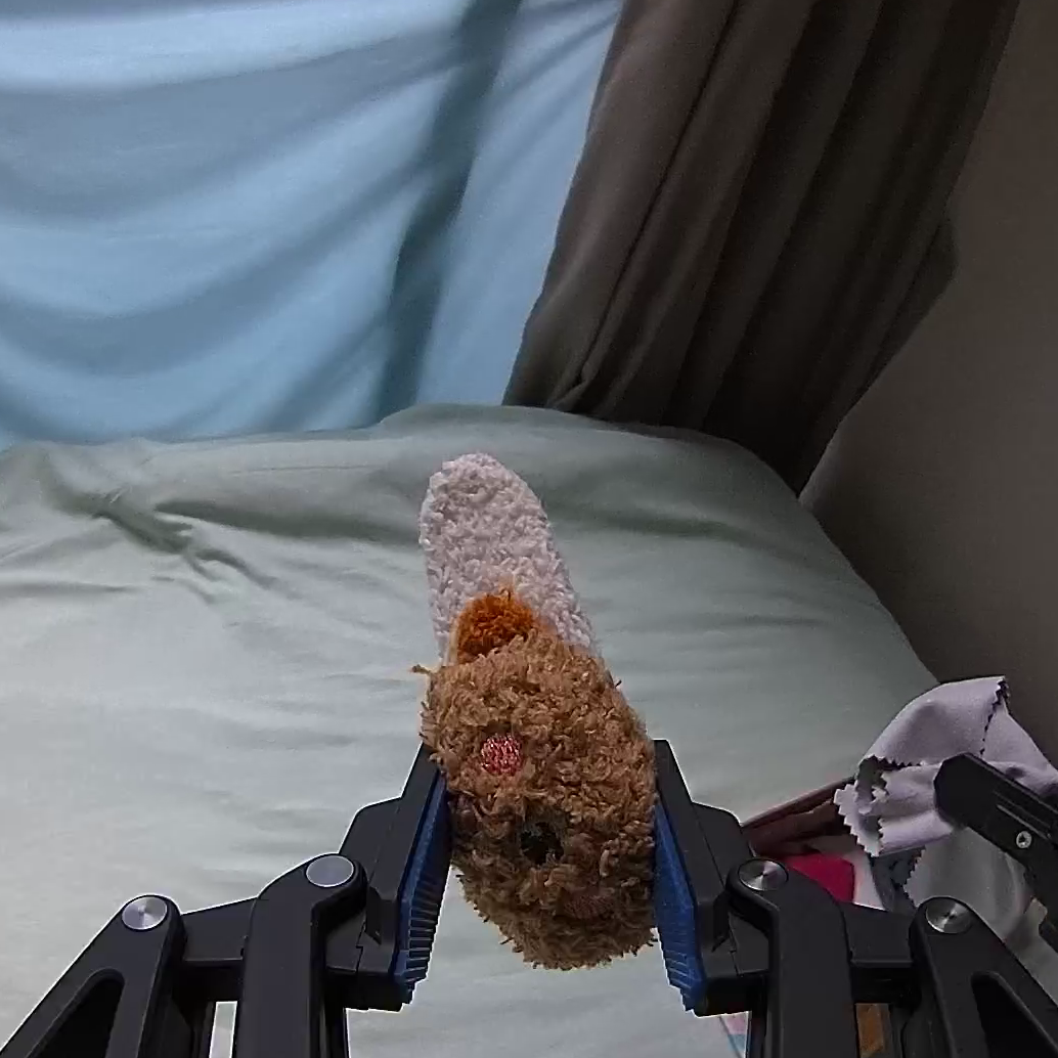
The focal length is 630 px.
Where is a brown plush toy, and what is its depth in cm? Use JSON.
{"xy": [538, 744], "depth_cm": 10.2}
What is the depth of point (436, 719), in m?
0.110
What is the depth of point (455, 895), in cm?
36.9
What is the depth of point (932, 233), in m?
0.680
